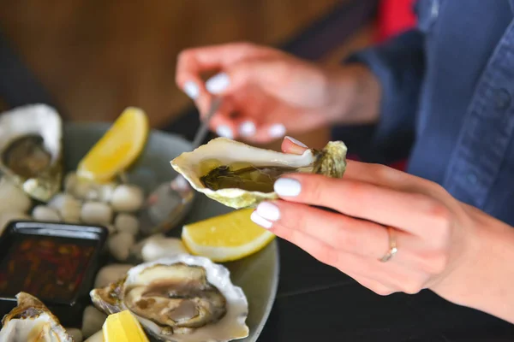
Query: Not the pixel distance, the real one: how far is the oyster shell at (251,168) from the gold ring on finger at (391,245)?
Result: 9.0 cm.
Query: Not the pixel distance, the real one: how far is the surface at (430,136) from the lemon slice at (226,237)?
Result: 18.7 cm.
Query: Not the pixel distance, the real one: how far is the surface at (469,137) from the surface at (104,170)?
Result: 25.9 cm.
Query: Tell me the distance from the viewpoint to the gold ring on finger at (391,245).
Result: 40.0 cm.
